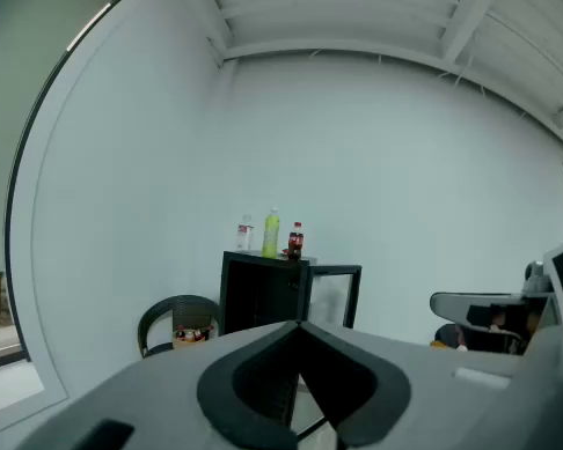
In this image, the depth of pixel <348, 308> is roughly 78 cm.
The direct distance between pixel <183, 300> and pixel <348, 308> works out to 110 cm.
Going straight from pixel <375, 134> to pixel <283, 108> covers 71 cm.
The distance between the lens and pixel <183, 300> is 111 cm.
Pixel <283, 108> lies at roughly 122 cm from the camera.
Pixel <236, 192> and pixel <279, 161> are 37 cm apart.
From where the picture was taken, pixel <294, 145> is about 116 cm away.
